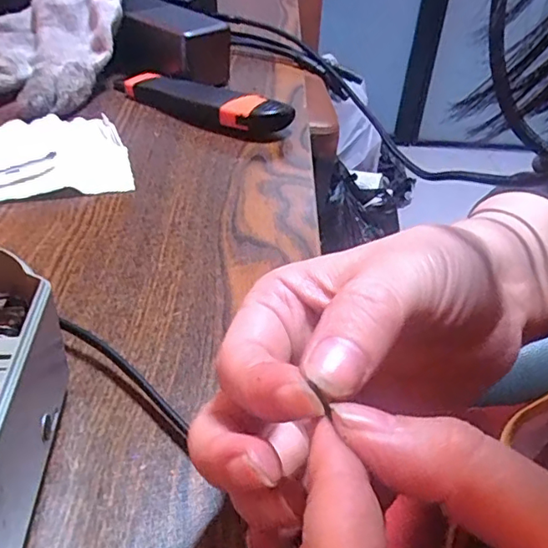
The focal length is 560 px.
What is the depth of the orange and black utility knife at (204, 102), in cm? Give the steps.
Edge pixels: (114, 84), (289, 125)
Actual size across the line of sight ~ 14.2 cm
Apparent size = sqrt((289 - 114)**2 + (125 - 84)**2) = 180 px
Distance = focal length * actual size / apparent size = 560 * 14.2 / 180 = 44.2 cm
